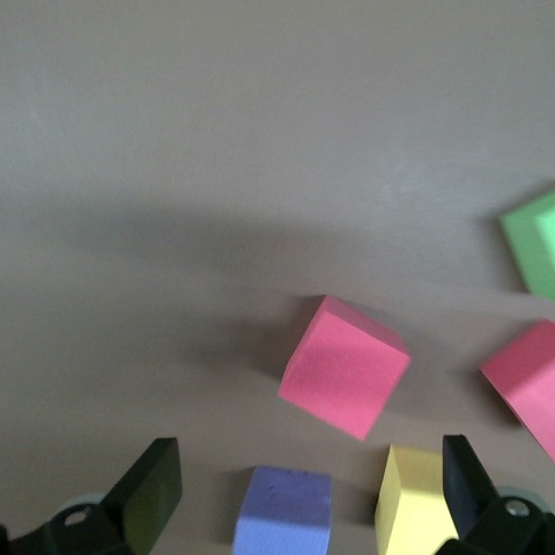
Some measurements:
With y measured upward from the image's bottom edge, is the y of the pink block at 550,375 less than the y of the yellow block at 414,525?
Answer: no
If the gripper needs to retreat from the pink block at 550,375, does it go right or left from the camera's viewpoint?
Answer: left
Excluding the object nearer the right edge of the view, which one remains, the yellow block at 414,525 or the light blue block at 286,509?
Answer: the light blue block
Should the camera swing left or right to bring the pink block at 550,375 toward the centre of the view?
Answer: right
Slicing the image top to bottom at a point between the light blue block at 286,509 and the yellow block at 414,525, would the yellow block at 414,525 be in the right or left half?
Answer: right
